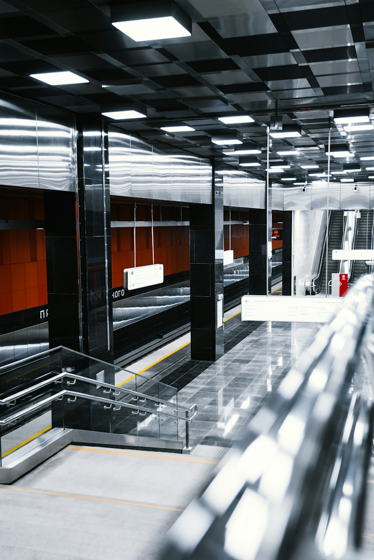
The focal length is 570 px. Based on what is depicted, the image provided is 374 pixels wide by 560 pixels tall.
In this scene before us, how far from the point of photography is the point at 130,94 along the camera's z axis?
666 centimetres

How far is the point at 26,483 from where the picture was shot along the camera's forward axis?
18.2 feet

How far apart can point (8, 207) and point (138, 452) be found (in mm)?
7538

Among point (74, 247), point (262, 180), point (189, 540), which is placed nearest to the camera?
point (189, 540)

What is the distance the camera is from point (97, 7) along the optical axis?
4081 mm

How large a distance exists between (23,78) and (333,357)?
5.62 m

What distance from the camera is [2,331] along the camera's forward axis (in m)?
12.5

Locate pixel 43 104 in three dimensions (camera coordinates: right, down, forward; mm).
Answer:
(-1738, -2124, 6837)

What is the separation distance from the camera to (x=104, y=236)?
7934mm

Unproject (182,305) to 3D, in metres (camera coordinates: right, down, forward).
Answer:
(-0.15, 0.86, 19.27)

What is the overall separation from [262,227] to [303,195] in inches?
86.9

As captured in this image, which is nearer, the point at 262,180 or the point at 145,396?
the point at 145,396

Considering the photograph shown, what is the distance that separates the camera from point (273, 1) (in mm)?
4109

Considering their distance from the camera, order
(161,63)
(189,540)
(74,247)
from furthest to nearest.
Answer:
1. (74,247)
2. (161,63)
3. (189,540)

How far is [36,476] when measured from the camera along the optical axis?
226 inches

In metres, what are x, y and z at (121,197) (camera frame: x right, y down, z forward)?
(-1.42, -1.78, 12.21)

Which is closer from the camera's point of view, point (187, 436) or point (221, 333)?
point (187, 436)

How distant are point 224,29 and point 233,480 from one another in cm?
471

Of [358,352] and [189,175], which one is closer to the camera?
[358,352]

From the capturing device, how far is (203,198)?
12.7 metres

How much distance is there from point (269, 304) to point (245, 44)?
3.49m

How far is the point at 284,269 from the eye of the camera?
2173 cm

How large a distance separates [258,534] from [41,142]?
22.5ft
